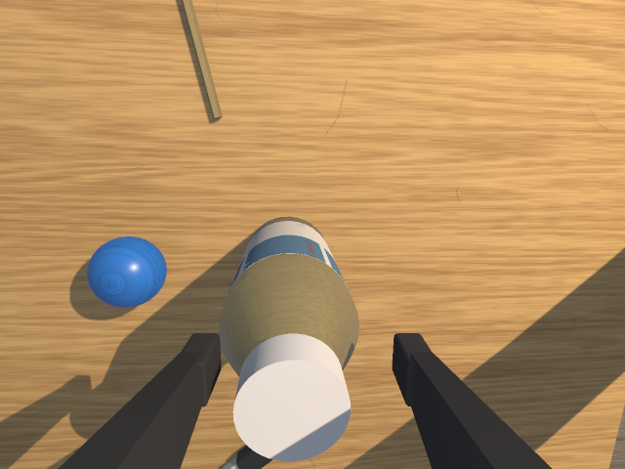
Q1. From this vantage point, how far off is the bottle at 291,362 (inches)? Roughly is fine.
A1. Approximately 3 in.

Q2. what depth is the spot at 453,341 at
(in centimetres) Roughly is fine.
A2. Approximately 25 cm.

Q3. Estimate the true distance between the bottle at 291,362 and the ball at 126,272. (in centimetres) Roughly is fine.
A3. Approximately 13 cm.

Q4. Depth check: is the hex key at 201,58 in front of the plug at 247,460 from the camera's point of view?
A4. Yep.

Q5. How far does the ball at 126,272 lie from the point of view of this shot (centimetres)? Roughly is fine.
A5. Approximately 18 cm.

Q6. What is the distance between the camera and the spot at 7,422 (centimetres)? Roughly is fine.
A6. Approximately 24 cm.

